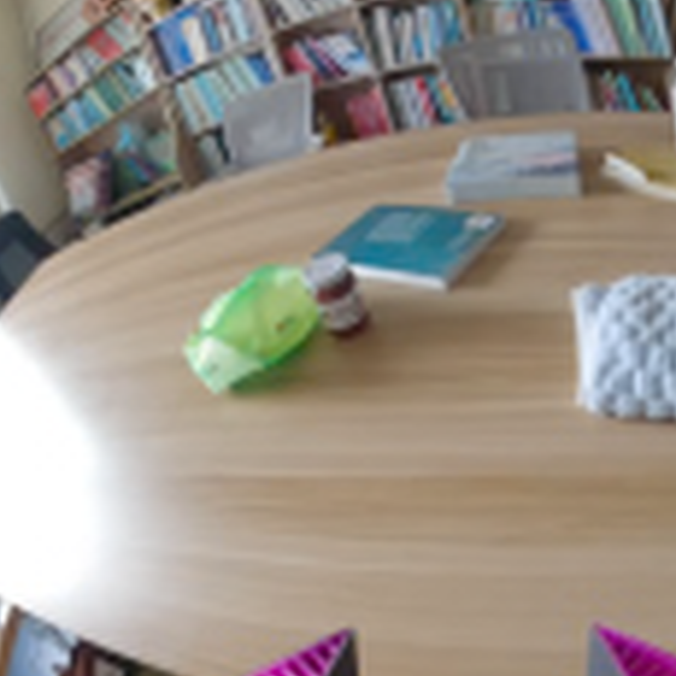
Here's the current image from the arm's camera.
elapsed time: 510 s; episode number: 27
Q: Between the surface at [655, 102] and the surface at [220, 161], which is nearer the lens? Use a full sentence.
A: Weighing the surface at [220, 161] against the surface at [655, 102] for camera distance, the nearer is the surface at [655, 102].
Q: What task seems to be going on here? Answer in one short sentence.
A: The gripper seems to be positioned over some tabletop items, perhaps to pick one up, but the exact task isn't clear.
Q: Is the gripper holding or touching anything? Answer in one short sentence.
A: No, the gripper doesn't appear to be holding or touching anything.
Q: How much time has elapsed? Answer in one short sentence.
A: The elapsed time is 510 s.
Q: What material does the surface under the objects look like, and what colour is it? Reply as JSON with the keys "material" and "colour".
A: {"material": "wood", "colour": "light brown"}
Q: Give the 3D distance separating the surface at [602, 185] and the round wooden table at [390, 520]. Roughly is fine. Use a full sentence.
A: The segment joining the surface at [602, 185] and the round wooden table at [390, 520] has a length of 0.65 meters.
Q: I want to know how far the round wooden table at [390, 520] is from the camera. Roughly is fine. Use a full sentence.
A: The camera sees the round wooden table at [390, 520] at a depth of 0.41 meters.
